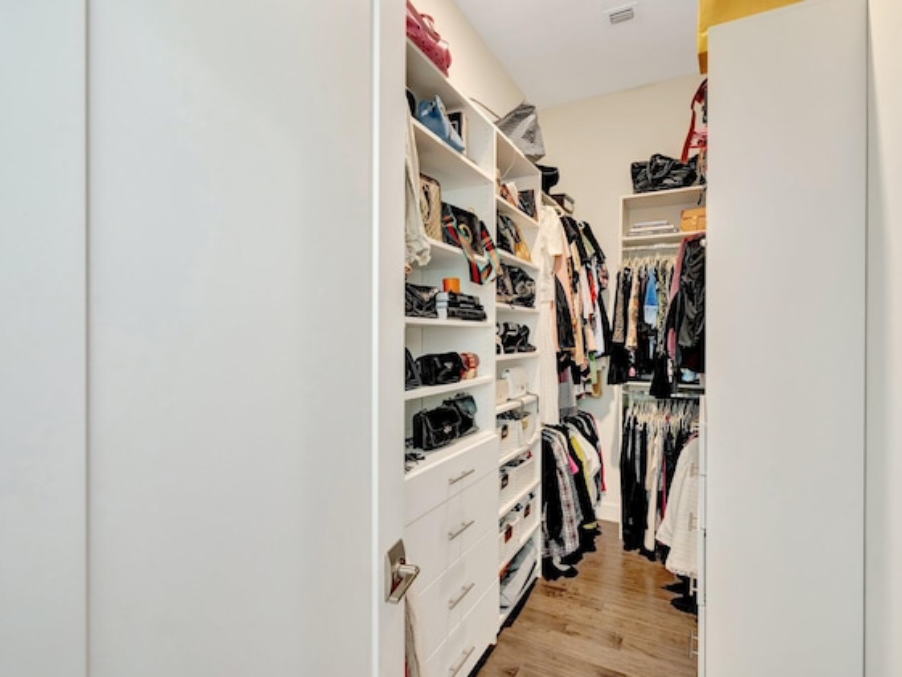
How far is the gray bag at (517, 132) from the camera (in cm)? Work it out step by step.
Opposite edges: (509, 111), (543, 156)
Actual size: about 30.4 cm
Size in pixels = sqrt((543 - 509)^2 + (156 - 111)^2) = 56 px
Focal length: about 420 px
Depth = focal length * actual size / size in pixels = 420 * 30.4 / 56 = 228.0 cm
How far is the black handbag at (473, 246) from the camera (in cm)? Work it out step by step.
Opposite edges: (443, 203), (494, 279)
Actual size: about 38.1 cm
Size in pixels = sqrt((494 - 443)^2 + (279 - 203)^2) = 92 px
Depth = focal length * actual size / size in pixels = 420 * 38.1 / 92 = 173.9 cm
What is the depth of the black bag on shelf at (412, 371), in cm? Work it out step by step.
Opposite edges: (408, 348), (410, 390)
Actual size: about 14.4 cm
Size in pixels = sqrt((410 - 408)^2 + (390 - 348)^2) = 42 px
Depth = focal length * actual size / size in pixels = 420 * 14.4 / 42 = 144.0 cm
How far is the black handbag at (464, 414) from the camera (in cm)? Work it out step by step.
Opposite edges: (455, 394), (474, 430)
Actual size: about 17.5 cm
Size in pixels = sqrt((474 - 455)^2 + (430 - 394)^2) = 41 px
Depth = focal length * actual size / size in pixels = 420 * 17.5 / 41 = 179.3 cm
